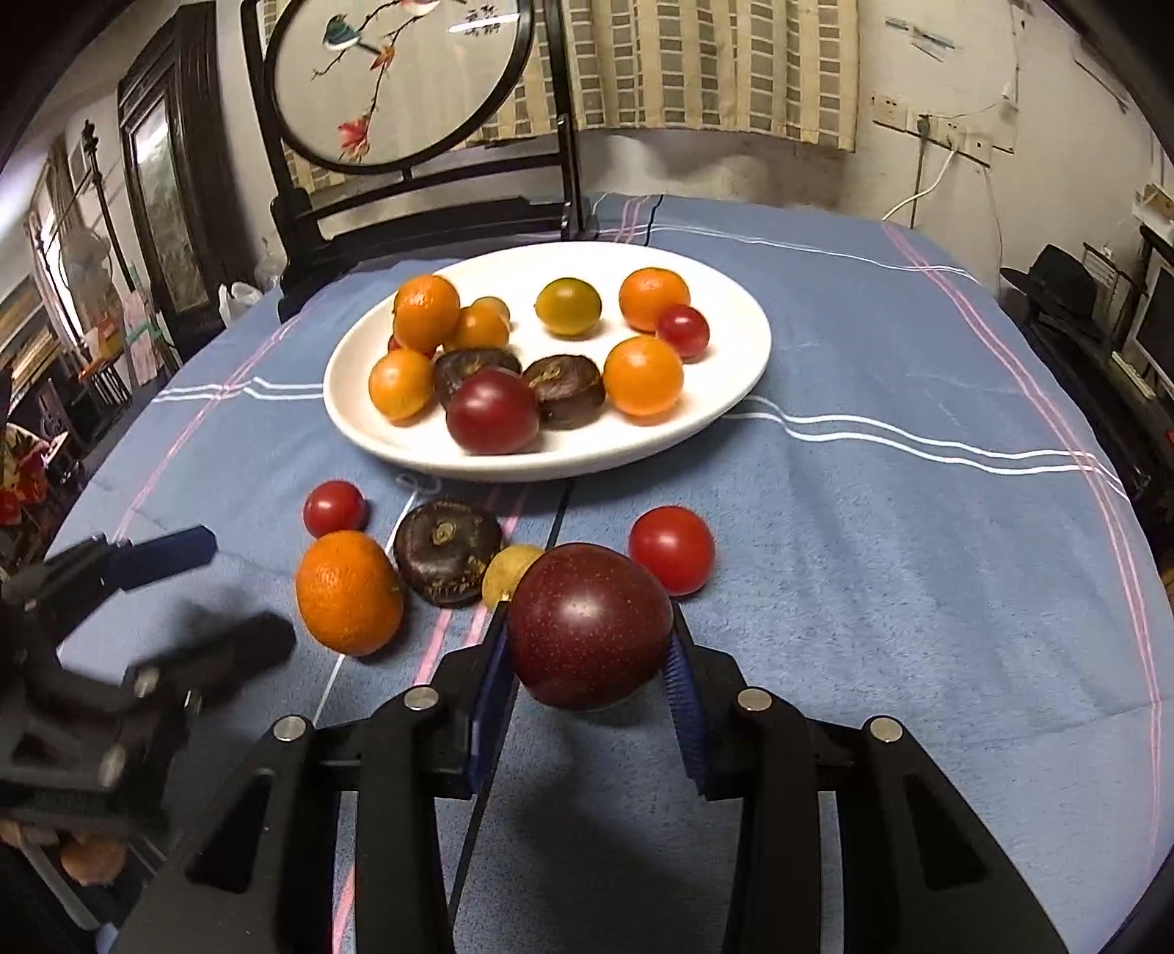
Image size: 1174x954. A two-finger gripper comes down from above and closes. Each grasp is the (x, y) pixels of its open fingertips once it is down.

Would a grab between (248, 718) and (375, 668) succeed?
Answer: No

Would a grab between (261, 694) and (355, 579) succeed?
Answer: No

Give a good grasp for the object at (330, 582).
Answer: [[315, 670], [420, 550]]

